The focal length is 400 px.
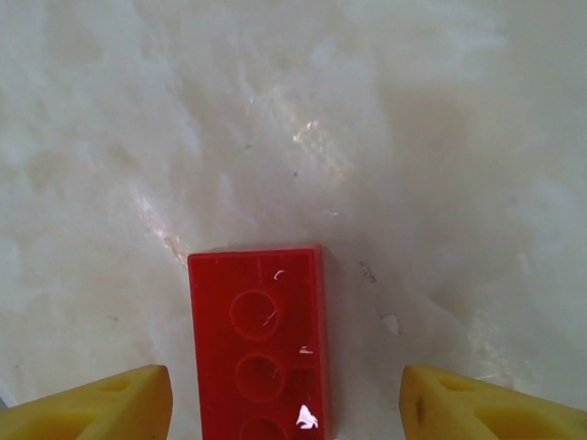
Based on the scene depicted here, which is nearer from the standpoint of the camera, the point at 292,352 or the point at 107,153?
the point at 292,352

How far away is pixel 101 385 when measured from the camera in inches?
3.02

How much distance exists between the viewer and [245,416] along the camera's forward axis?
10.1cm

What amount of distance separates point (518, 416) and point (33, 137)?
0.505 ft

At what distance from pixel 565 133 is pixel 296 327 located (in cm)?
8.5

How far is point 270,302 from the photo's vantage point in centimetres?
10.0

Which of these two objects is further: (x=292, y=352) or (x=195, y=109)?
(x=195, y=109)

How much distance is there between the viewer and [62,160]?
0.427ft

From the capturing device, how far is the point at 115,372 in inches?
5.07

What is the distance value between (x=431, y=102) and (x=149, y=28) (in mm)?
87

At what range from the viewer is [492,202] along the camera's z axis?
109mm

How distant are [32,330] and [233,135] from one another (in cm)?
9.7

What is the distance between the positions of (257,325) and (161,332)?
0.043m

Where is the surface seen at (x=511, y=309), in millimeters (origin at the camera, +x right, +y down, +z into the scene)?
(59, 24, 108)

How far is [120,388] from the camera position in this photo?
0.077 meters

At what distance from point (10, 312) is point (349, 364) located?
0.117 meters

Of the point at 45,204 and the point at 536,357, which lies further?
the point at 45,204

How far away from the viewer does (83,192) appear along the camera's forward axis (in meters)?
0.129

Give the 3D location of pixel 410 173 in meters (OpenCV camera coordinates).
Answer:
(0.032, -0.013, 0.112)

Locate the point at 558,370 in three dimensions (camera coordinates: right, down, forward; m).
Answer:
(0.071, 0.040, 0.106)

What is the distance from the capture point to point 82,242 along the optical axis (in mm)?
130
